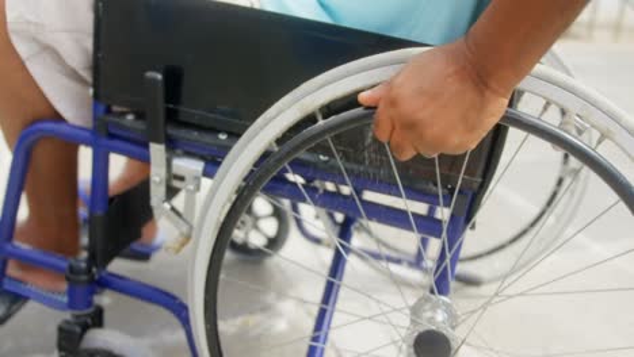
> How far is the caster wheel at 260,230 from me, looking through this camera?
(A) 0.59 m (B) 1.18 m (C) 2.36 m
C
